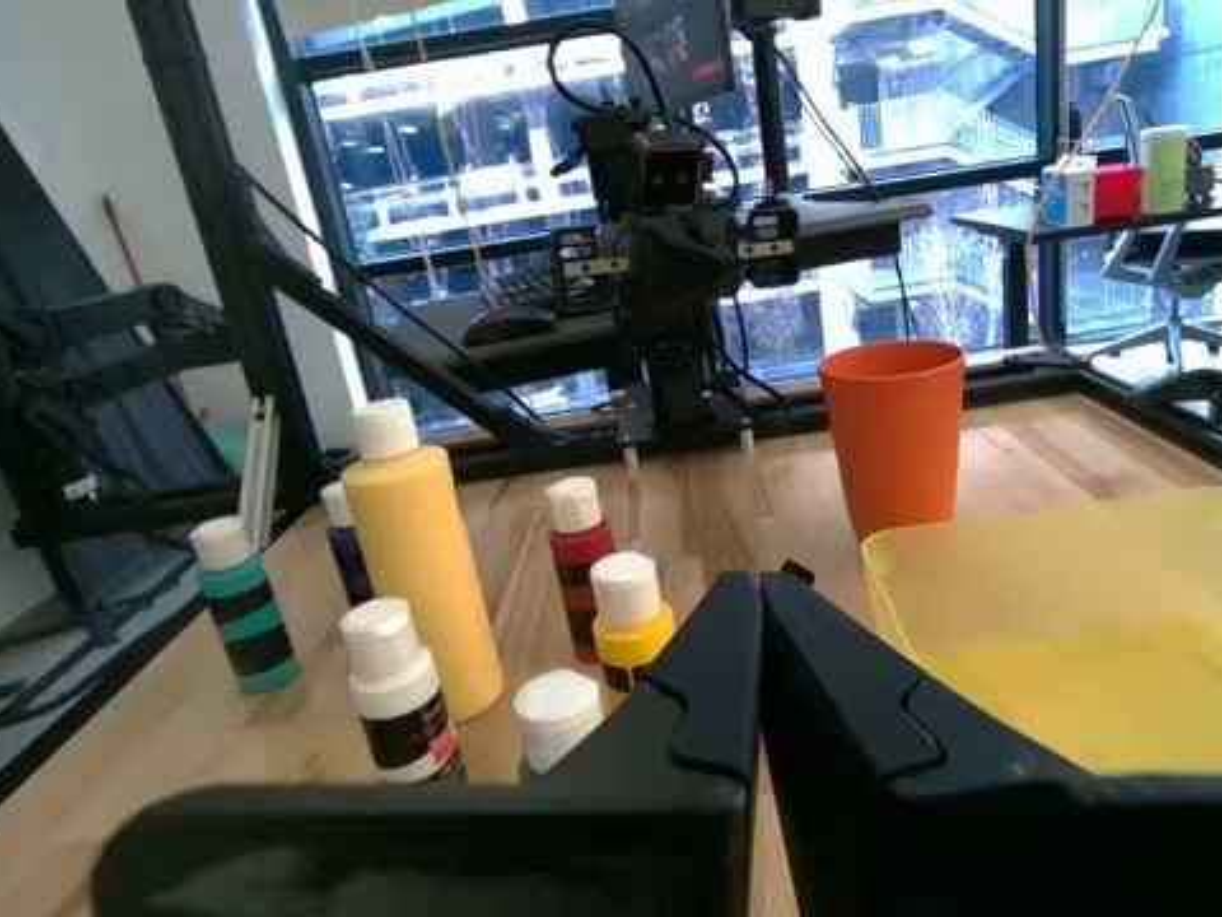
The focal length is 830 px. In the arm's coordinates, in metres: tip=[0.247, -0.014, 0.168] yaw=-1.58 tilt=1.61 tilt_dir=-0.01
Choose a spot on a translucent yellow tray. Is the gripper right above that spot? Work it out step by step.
Translucent yellow tray: at (1162, 625)
Where the gripper would land: below the image
Offset right in the image ≈ 0.195 m
Offset up in the image ≈ 0.263 m
Image right, in the arm's axes = (cos(yaw), sin(yaw)) = (cos(-1.58), sin(-1.58)) = (-0.009, -1.000)
Image up, in the arm's axes = (-sin(yaw), cos(yaw)) = (1.000, -0.009)
Move = offset right × image right + offset up × image up = 0.195 × (-0.009, -1.000) + 0.263 × (1.000, -0.009) = (0.261, -0.197) m
Goal = tip + move = (0.247, -0.014) + (0.261, -0.197) = (0.508, -0.211) m
Length of the move = √(0.261² + (-0.197)²) = 0.327 m
Lined up (within 0.02 m)? 0.327 ≥ 0.02, so no
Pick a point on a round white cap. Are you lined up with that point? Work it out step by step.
Round white cap: at (625, 574)
Where the gripper would land: below the image
Offset right in the image ≈ -0.052 m
Offset up in the image ≈ 0.201 m
Image right, in the arm's axes = (cos(yaw), sin(yaw)) = (cos(-1.58), sin(-1.58)) = (-0.009, -1.000)
Image up, in the arm's axes = (-sin(yaw), cos(yaw)) = (1.000, -0.009)
Move = offset right × image right + offset up × image up = -0.052 × (-0.009, -1.000) + 0.201 × (1.000, -0.009) = (0.201, 0.050) m
Goal = tip + move = (0.247, -0.014) + (0.201, 0.050) = (0.448, 0.036) m
Length of the move = √(0.201² + 0.050²) = 0.207 m
Lined up (within 0.02 m)? 0.207 ≥ 0.02, so no
